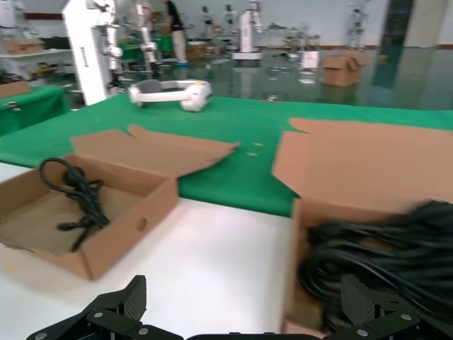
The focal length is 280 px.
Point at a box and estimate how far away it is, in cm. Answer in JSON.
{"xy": [139, 166], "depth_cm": 48.9}
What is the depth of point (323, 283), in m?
0.29
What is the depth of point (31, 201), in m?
0.46
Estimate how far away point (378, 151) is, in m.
0.44
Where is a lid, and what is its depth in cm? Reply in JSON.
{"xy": [172, 155], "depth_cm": 56.2}
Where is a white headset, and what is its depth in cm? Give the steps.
Pixel: (195, 95)
Edges: (129, 94), (211, 96)
Span in the image = sqrt((211 - 129)^2 + (96 - 94)^2) = 82 px
Actual span ≈ 25.2 cm
Distance = focal length * actual span / span in the image = 280 * 25.2 / 82 = 86.0 cm
